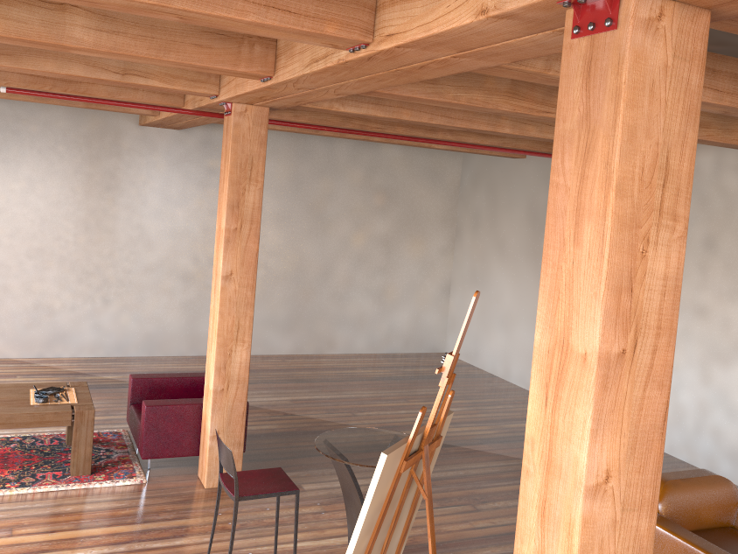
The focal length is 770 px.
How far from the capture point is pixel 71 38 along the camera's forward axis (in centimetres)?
415

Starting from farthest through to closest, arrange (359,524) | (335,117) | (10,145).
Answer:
(10,145) > (335,117) > (359,524)

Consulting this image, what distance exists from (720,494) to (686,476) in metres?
0.26

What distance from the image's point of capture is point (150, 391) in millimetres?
7291

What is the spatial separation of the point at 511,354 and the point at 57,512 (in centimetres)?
667

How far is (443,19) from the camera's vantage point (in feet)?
8.96

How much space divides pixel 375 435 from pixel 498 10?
3277 millimetres

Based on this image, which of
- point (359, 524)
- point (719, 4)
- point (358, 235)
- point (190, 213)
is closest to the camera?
point (719, 4)

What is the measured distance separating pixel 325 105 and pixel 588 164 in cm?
439

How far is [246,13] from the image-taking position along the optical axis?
3.06m

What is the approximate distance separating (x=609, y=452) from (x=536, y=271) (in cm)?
834

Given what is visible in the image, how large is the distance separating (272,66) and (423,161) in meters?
7.49

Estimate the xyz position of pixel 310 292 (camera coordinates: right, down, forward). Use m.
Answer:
(-0.85, 0.23, 11.49)

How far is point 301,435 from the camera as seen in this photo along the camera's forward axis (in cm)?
786

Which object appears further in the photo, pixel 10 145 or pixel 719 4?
pixel 10 145

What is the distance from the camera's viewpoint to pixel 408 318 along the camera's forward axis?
1221 centimetres

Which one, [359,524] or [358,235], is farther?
[358,235]

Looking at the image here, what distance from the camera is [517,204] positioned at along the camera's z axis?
10808 mm

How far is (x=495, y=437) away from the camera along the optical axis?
8300 millimetres

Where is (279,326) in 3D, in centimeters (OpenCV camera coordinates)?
(-130, 72, 1136)

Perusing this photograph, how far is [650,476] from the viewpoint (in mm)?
2261

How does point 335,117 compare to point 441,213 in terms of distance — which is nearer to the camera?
point 335,117

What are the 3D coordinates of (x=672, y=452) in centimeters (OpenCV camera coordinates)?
(318, 184, 813)
